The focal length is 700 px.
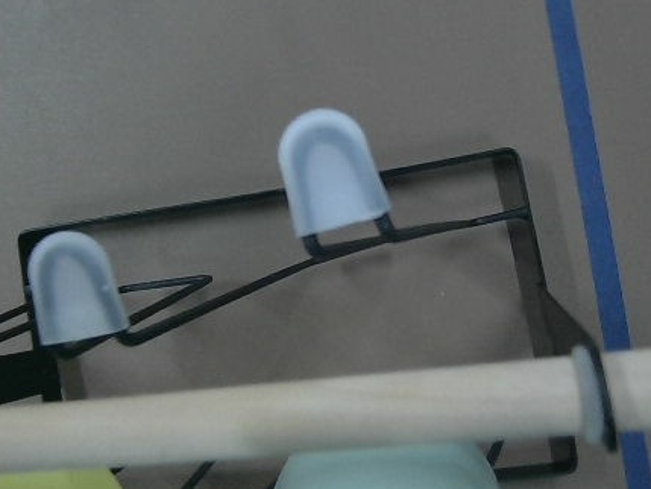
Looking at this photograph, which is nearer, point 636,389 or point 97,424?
point 636,389

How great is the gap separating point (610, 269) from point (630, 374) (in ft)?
0.596

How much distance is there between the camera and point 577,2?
28.3 cm

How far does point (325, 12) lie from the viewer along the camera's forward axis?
1.009ft

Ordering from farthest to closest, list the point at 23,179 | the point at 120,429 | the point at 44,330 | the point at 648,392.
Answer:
the point at 23,179, the point at 44,330, the point at 120,429, the point at 648,392

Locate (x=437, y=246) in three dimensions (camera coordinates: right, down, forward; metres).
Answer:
(0.048, 0.001, 0.296)

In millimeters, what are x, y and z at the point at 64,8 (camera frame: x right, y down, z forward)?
(-123, -111, 336)

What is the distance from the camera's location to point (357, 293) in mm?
305

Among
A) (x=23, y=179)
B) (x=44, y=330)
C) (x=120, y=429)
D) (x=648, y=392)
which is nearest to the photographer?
(x=648, y=392)

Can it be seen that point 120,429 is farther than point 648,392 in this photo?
Yes

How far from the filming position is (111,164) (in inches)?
13.07

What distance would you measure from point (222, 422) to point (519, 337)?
18.9 cm

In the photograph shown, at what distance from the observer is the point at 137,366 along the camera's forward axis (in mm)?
329

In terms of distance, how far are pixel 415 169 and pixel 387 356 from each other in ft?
0.264

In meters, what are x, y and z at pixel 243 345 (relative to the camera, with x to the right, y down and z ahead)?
(-0.037, 0.045, 0.317)

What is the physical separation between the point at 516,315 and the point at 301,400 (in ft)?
0.605

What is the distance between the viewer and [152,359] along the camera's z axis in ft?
1.073

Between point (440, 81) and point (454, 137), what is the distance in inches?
0.97

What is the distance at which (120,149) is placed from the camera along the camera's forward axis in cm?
33.1

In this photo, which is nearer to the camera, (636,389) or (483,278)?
(636,389)

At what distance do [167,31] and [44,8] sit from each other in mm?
64

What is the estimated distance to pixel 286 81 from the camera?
312 mm

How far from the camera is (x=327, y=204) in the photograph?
14.3cm
